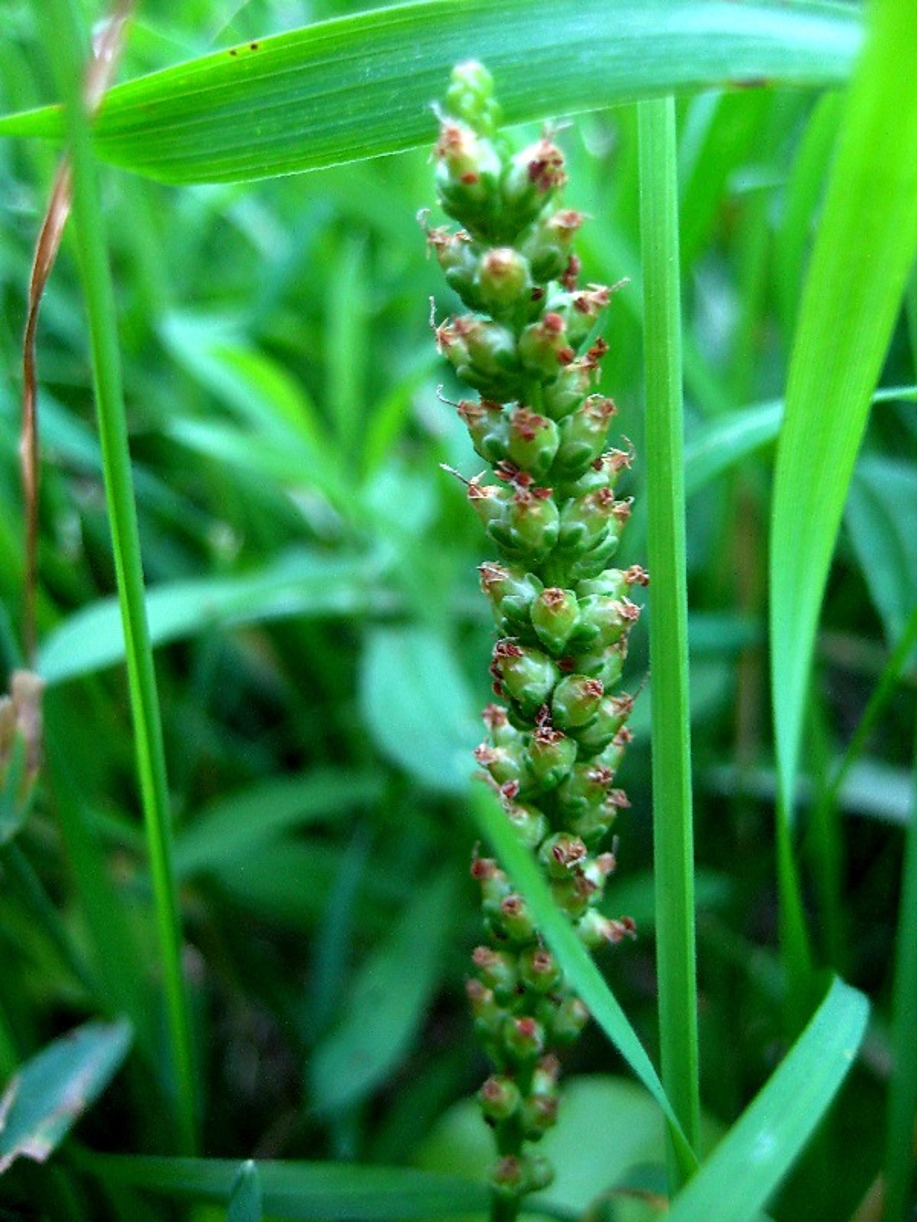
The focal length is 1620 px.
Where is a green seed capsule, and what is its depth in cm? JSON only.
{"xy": [583, 437], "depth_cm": 7.6}
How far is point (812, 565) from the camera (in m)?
0.08
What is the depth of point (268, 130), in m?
0.08
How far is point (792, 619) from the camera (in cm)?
8.3
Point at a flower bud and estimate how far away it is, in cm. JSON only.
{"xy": [466, 174], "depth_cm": 7.2}
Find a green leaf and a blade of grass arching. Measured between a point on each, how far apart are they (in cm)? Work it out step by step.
Green leaf: at (573, 956), depth ≈ 7.2 cm
Blade of grass arching: at (670, 625), depth ≈ 7.7 cm
Gap in the image plane ≈ 1.6 cm
Depth gap = 7.7 - 7.2 = 0.5 cm
Total distance = sqrt(gap in the image plane^2 + depth gap^2) = sqrt(1.6^2 + 0.5^2) = 1.7 cm
